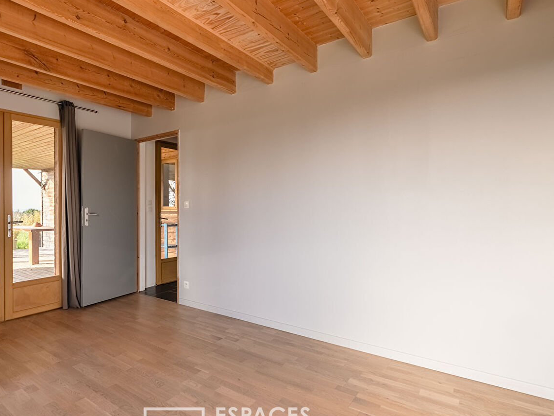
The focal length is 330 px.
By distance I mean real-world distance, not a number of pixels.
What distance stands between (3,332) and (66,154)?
213 centimetres

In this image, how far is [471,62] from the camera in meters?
2.63

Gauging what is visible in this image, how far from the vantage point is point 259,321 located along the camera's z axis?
3656mm

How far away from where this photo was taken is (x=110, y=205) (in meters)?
4.39

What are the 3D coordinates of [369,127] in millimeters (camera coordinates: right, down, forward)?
(798, -711, 3015)

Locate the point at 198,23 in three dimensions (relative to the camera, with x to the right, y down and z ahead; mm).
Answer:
(-657, -1512, 2631)

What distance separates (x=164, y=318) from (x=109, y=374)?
4.33 ft

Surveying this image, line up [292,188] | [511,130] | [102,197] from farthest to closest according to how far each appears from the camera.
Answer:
[102,197] > [292,188] > [511,130]

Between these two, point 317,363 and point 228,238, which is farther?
point 228,238

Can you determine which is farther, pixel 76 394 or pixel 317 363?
pixel 317 363

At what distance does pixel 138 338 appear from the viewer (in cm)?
309

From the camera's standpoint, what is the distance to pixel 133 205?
476cm

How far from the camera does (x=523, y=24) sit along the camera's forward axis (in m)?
2.49

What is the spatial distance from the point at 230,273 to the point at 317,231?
1252 millimetres

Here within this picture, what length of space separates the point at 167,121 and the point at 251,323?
2.94 m

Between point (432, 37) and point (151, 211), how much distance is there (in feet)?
13.7

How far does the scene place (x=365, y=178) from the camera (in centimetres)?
303

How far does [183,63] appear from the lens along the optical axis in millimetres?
3119

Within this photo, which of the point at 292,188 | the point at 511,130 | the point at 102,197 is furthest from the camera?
the point at 102,197

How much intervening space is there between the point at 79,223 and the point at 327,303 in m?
3.25

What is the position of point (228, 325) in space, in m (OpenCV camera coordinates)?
(-0.55, 1.30, 3.57)

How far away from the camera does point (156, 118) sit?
15.1ft

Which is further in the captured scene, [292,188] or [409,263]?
[292,188]
